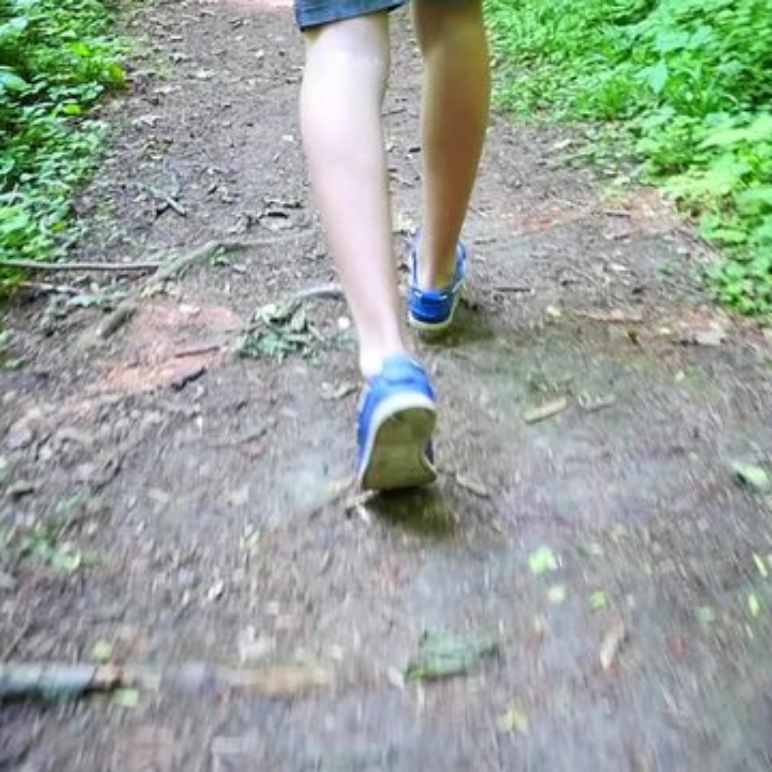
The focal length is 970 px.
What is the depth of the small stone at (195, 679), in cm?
135.9
